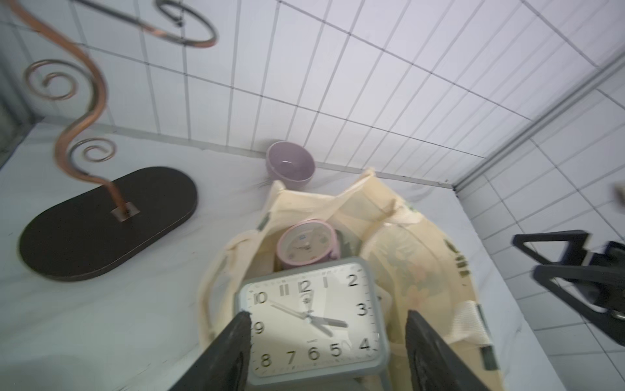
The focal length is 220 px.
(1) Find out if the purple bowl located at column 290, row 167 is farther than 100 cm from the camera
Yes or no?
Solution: no
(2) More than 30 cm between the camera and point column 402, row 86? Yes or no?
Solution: yes
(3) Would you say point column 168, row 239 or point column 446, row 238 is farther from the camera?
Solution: point column 168, row 239
